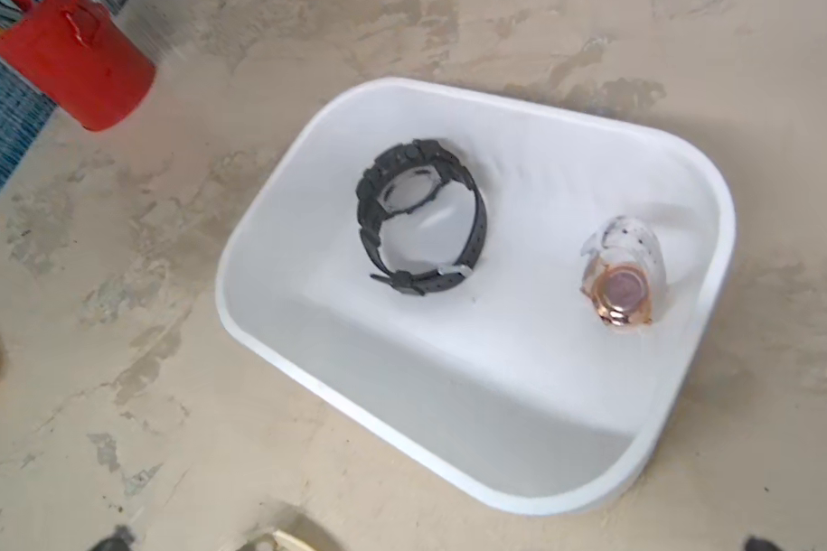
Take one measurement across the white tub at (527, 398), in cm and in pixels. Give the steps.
Real size ≈ 16.7 cm
Edges: (381, 437), (587, 115)
Size in pixels = √((587 − 381)² + (437 − 115)²) = 382 px
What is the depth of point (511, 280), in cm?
34.1
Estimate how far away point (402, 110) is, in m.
0.371
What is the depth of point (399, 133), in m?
0.388
